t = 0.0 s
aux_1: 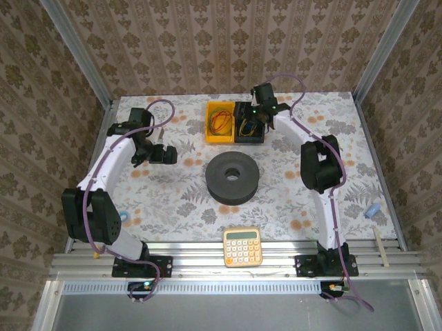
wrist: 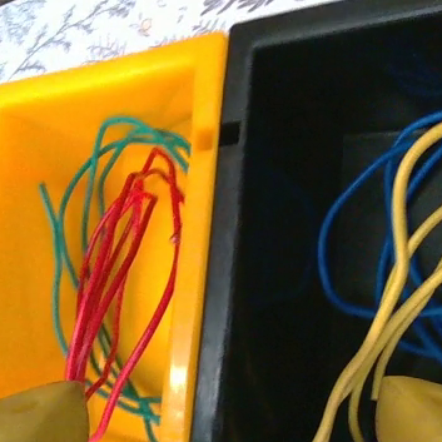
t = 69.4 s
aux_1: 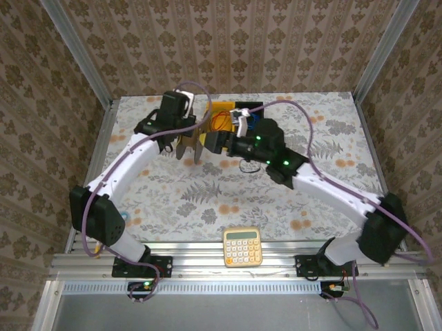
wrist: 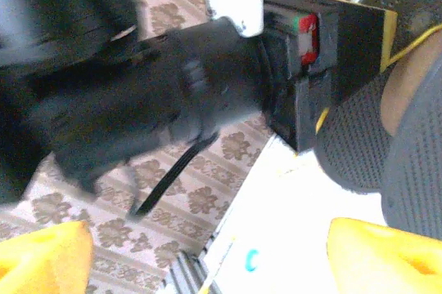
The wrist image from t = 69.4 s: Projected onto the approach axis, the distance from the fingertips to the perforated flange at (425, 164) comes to 6.4 centimetres.
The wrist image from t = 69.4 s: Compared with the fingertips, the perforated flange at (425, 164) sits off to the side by 11.0 centimetres to the right.
